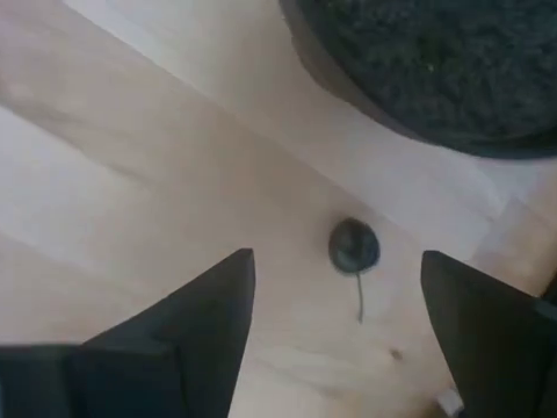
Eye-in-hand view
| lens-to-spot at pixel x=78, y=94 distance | 17.1 cm |
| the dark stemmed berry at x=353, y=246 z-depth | 18.8 cm |
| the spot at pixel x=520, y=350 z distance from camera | 6.2 cm |
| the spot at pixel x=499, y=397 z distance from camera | 6.8 cm |
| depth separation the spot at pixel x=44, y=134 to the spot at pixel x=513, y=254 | 2.8 cm |
